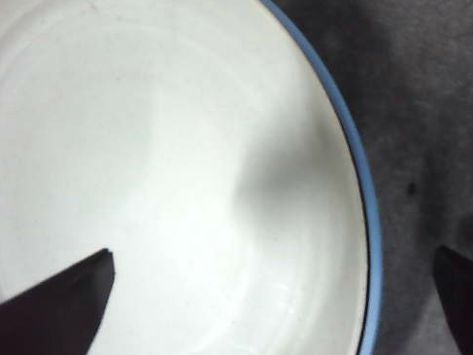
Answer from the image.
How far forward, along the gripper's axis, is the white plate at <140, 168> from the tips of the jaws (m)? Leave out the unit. 0.054
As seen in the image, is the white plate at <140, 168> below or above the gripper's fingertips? above
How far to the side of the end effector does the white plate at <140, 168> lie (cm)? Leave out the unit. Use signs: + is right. -5.3
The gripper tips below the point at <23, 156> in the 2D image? yes
